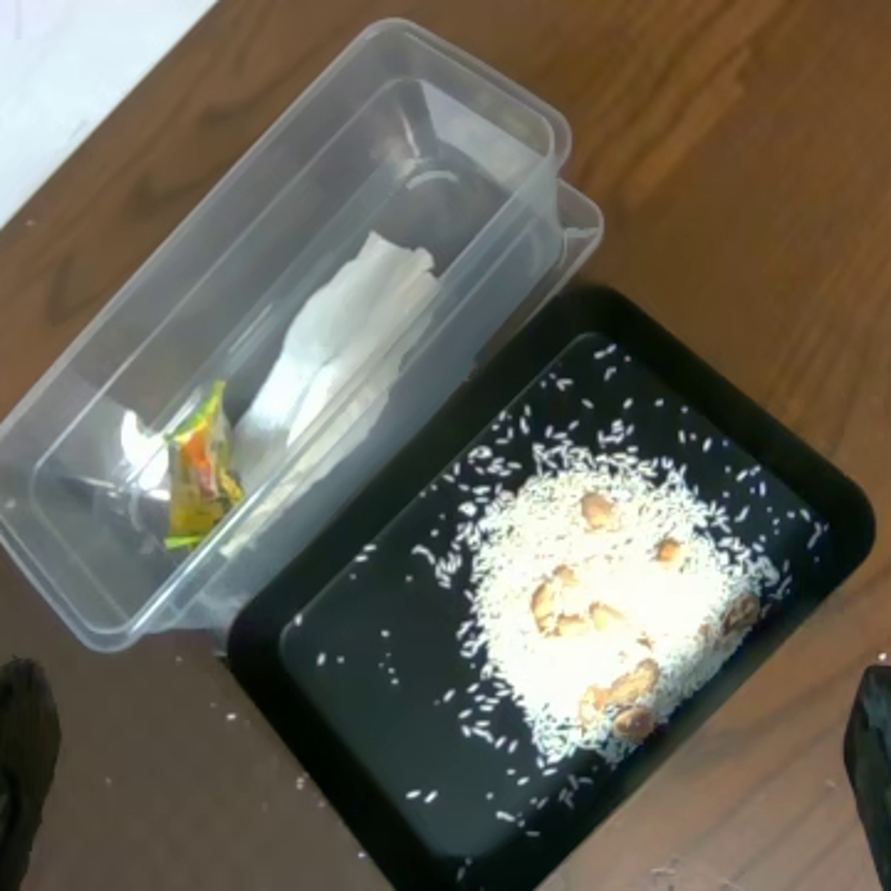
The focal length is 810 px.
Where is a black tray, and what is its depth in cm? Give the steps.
Pixel: (357, 605)
Opposite edges: (334, 804), (741, 396)
Size in pixels = √((741 - 334)² + (804 - 396)²) = 576 px
Real size ≈ 28.6 cm
Depth = focal length × real size / size in pixels = 810 × 28.6 / 576 = 40.2 cm
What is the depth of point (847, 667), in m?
0.36
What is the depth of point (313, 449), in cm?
36.9
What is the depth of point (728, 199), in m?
0.44
